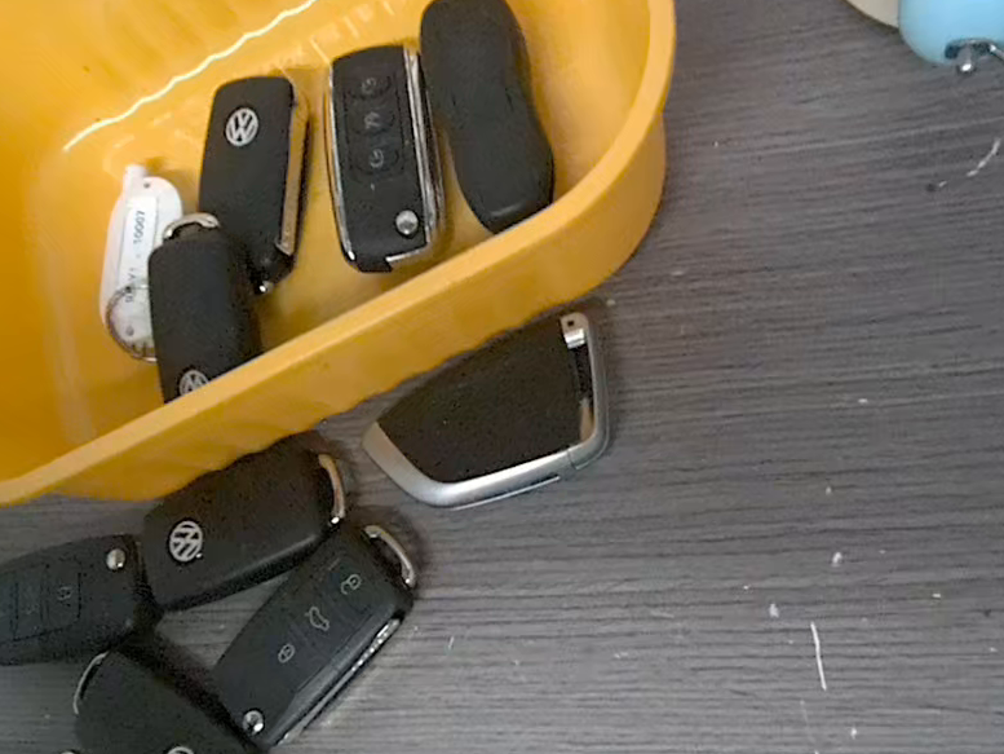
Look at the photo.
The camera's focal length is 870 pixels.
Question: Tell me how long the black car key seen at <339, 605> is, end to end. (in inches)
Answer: 2.8 in.

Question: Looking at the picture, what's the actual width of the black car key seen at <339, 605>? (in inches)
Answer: 1.3 in.

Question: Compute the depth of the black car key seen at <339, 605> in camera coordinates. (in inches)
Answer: 10.1 in.

